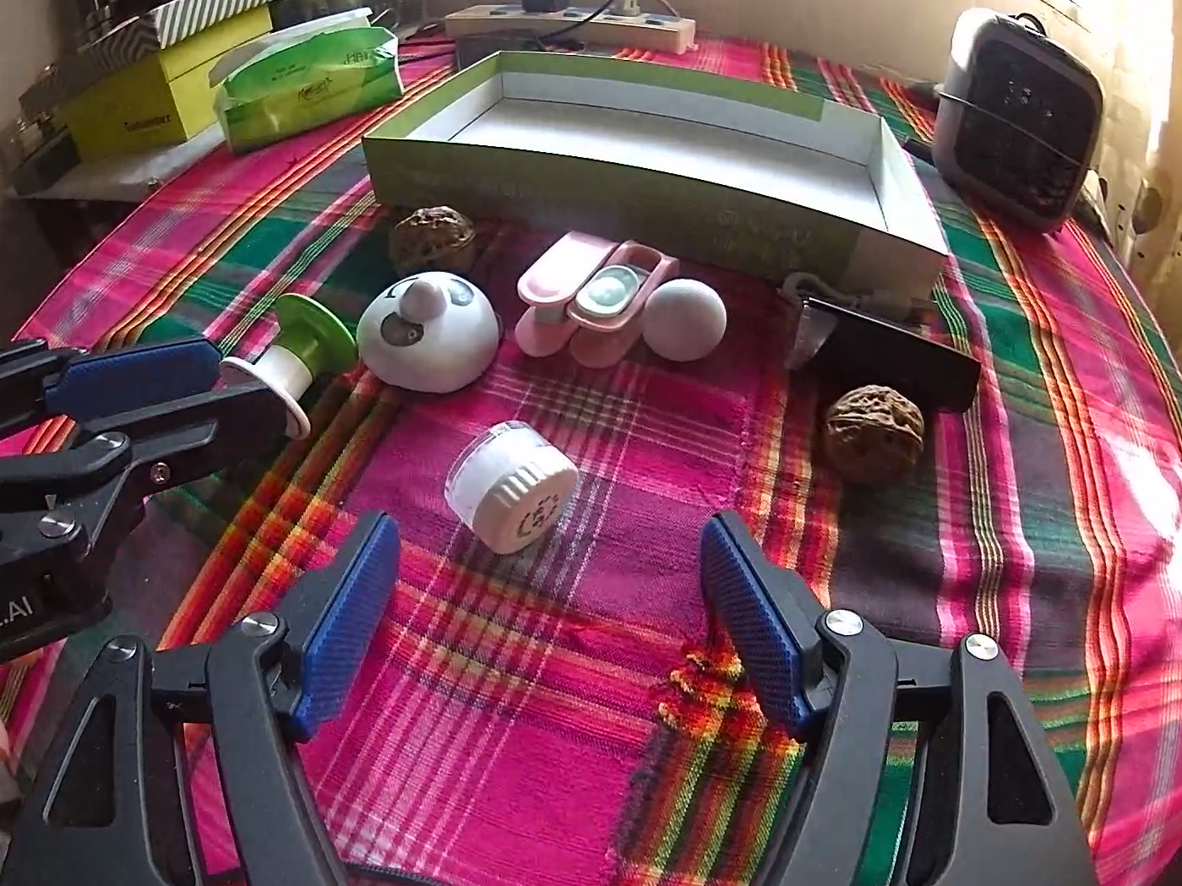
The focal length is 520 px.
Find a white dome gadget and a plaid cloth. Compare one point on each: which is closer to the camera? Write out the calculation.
White dome gadget: at (429, 334), depth ≈ 14.6 cm
Plaid cloth: at (551, 735), depth ≈ 9.4 cm
Compare the depths: 9.4 < 14.6
Closer: plaid cloth
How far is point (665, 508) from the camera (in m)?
0.128
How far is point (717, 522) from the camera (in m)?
0.109
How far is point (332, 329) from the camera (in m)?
0.142
